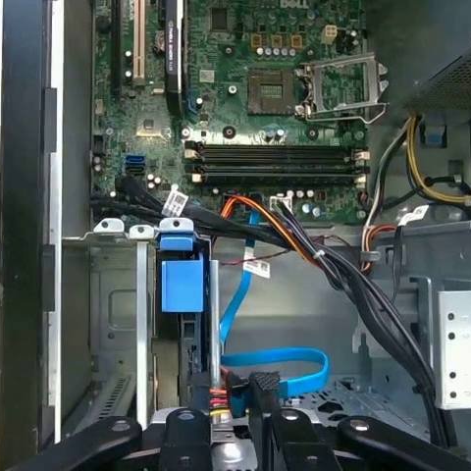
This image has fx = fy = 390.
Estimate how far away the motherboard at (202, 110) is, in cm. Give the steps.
Physical size ≈ 24.4 cm
Endpoints: (94, 109), (374, 113)
Apparent size = √((374 - 94)² + (113 - 109)²) = 280 px
Distance from the camera = focal length × physical size / apparent size = 390 × 24.4 / 280 = 34.0 cm
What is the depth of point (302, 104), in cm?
34.8
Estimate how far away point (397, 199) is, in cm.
36.0
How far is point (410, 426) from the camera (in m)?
0.270
